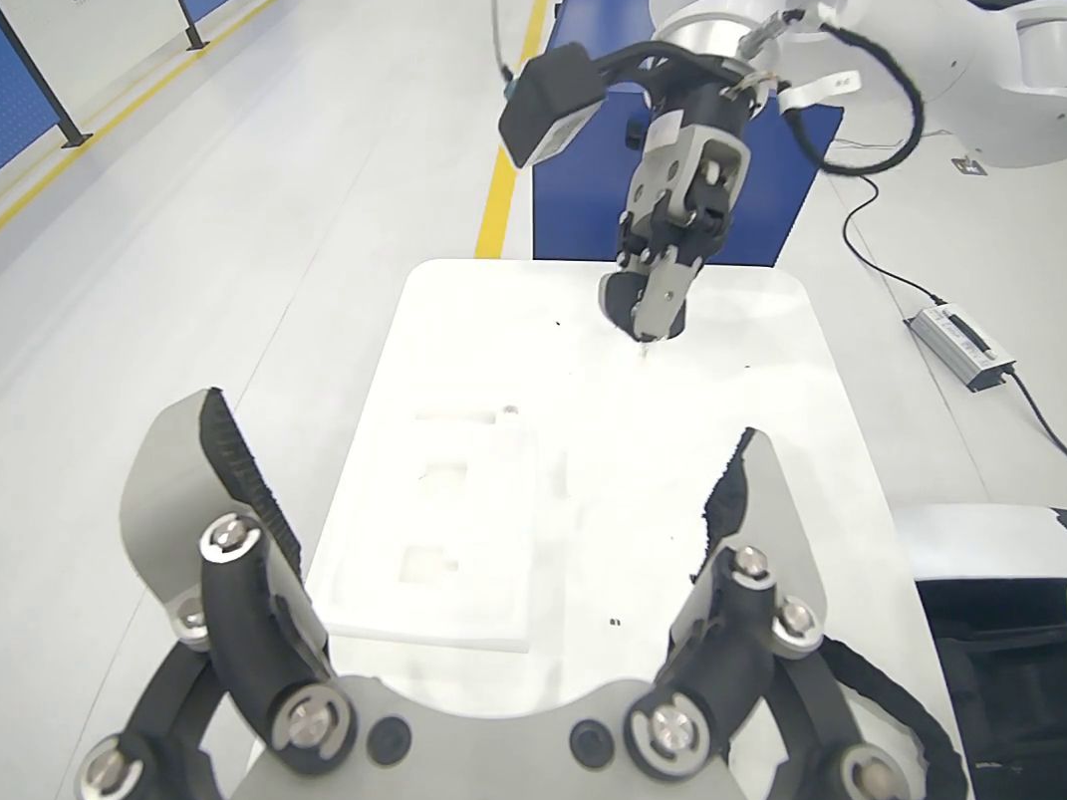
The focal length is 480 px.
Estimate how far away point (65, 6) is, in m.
2.41
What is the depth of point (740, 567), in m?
0.08
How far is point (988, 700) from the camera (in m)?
0.61
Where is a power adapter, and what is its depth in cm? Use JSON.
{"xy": [943, 327], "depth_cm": 130.4}
